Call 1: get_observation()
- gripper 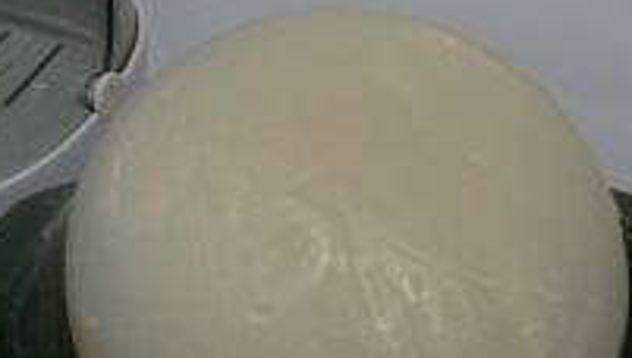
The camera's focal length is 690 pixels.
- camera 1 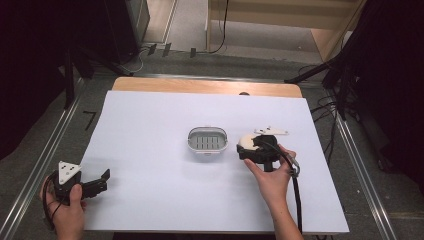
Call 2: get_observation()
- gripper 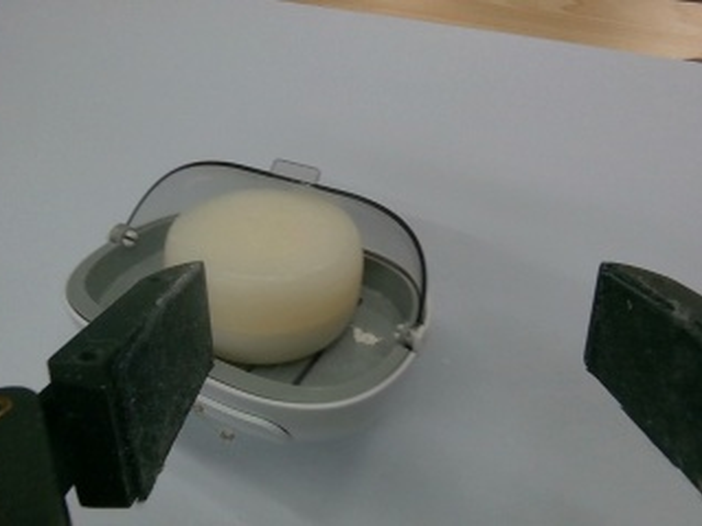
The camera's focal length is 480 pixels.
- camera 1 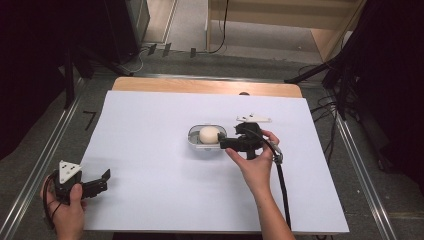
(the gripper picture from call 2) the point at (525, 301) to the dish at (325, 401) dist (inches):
3.9
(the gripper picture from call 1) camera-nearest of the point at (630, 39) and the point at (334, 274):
point at (334, 274)
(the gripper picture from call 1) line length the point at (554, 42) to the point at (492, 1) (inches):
0.9
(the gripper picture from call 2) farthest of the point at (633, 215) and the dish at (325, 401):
point at (633, 215)
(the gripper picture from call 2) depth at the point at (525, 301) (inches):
7.9
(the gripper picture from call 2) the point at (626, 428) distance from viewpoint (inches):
6.6
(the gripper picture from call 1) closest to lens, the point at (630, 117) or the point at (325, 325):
point at (325, 325)
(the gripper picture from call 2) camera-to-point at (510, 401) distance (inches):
7.1
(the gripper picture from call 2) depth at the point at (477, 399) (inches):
7.2
